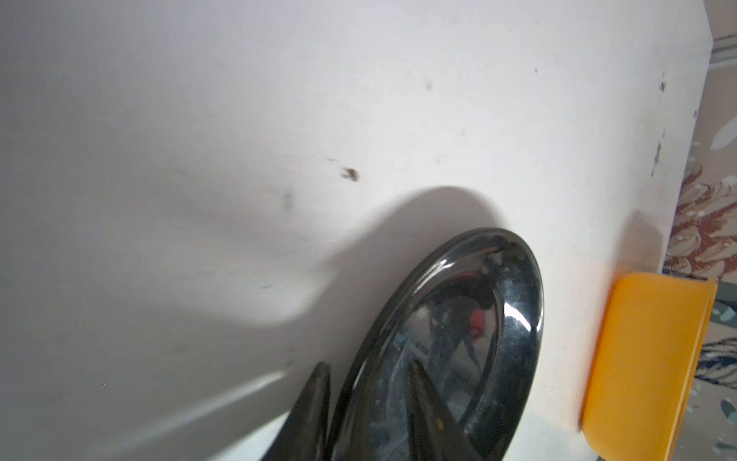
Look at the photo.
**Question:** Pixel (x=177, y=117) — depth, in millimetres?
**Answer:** 61 millimetres

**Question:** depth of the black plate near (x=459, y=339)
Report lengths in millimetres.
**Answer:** 131 millimetres

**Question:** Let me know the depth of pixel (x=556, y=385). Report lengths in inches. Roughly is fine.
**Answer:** 10 inches

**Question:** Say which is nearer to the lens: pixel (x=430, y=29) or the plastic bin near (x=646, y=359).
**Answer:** pixel (x=430, y=29)

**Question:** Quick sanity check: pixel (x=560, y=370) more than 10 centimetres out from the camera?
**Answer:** yep

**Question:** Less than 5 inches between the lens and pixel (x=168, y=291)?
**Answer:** yep

